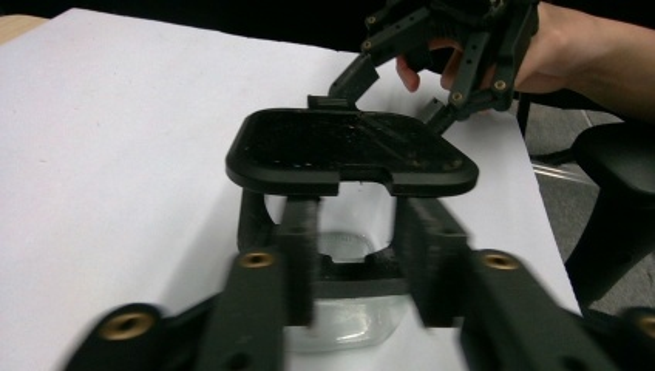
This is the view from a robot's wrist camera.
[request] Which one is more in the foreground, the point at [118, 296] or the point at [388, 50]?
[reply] point at [118, 296]
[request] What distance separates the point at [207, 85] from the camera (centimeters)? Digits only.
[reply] 31.2
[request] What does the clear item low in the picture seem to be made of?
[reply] Clear plastic or glass
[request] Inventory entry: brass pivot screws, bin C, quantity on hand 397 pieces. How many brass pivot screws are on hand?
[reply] There are 397 pieces on hand.
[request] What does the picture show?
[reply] A black gripper reaches toward a clear object with a black frame and flat top on a white surface, while a person's hand holds another black mechanical device behind it.
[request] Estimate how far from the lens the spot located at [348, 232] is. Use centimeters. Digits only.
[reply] 21.6
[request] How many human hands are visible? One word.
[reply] One
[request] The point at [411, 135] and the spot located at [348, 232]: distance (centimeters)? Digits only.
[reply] 10.2
